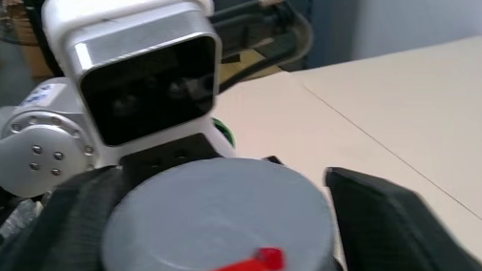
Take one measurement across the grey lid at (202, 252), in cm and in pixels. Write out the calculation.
Physical span ~ 4.3 cm
Edges: (103, 252), (332, 252)
Apparent span = 332 - 103 = 229 px
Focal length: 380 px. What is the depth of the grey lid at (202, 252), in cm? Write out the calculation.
Depth = focal length * physical span / apparent span = 380 * 4.3 / 229 = 7.1 cm
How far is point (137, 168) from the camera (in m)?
0.138
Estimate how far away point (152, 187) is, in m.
0.087
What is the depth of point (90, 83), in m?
0.104
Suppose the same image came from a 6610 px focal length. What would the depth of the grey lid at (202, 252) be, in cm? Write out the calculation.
Depth = focal length * physical span / apparent span = 6610 * 4.3 / 229 = 124.1 cm
